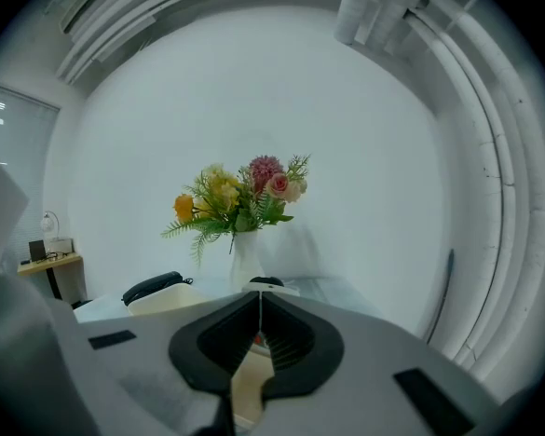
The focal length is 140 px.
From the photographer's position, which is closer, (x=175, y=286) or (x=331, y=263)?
(x=175, y=286)

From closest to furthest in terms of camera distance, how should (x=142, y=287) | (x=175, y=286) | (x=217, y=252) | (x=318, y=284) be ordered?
(x=175, y=286), (x=142, y=287), (x=318, y=284), (x=217, y=252)

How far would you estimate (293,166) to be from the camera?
0.791 ft

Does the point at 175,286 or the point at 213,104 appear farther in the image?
the point at 213,104

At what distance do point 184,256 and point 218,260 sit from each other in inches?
5.94

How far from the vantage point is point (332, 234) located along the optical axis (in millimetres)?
476

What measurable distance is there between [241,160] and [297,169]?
0.30m

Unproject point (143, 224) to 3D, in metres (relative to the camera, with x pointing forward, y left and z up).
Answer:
(0.501, 0.595, -0.026)

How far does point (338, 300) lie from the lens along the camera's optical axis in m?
0.34

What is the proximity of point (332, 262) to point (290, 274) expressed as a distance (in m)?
0.16

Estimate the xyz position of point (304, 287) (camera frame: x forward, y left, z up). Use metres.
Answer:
(0.426, -0.105, -0.224)

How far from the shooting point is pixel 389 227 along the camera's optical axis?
1.529 ft

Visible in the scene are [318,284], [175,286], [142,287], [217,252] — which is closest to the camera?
[175,286]

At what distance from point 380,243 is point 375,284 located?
166mm

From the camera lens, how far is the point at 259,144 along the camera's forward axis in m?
0.47

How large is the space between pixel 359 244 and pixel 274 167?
434mm

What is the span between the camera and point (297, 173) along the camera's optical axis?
0.803 ft

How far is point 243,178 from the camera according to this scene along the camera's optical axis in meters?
0.25

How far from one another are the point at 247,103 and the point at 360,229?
64.6 centimetres

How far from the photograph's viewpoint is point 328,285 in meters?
0.42

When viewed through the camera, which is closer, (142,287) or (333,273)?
(142,287)

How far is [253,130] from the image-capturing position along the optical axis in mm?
471

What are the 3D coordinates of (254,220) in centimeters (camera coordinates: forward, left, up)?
(26.2, 3.3, -0.4)
